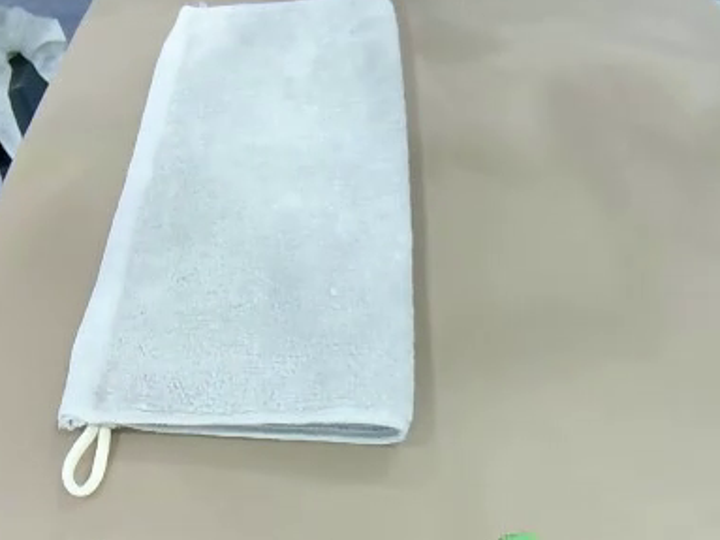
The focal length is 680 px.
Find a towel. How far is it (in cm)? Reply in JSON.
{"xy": [262, 228], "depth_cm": 38.9}
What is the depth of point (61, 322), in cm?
36.6
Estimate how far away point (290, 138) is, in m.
0.424
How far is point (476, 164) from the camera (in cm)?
41.2
